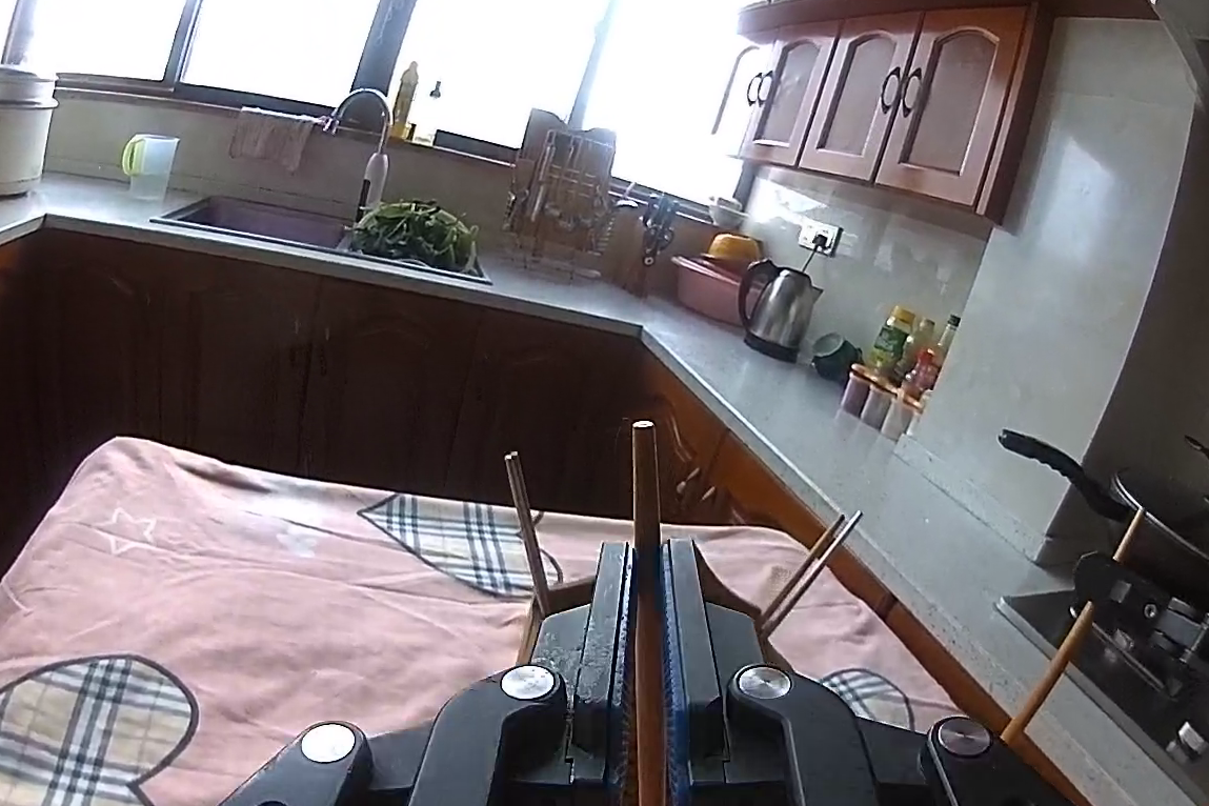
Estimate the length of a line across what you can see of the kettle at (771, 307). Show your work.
True span: about 19.6 cm
Edges: (738, 294), (808, 321)
Span in pixels = sqrt((808 - 738)^2 + (321 - 294)^2) = 75 px
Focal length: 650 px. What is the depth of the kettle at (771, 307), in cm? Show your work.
Depth = focal length * true span / span in pixels = 650 * 19.6 / 75 = 169.9 cm
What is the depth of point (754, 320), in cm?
164.2
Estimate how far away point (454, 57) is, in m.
1.763
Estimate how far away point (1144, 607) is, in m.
0.172
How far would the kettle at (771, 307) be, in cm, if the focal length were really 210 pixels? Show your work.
Depth = focal length * true span / span in pixels = 210 * 19.6 / 75 = 54.9 cm
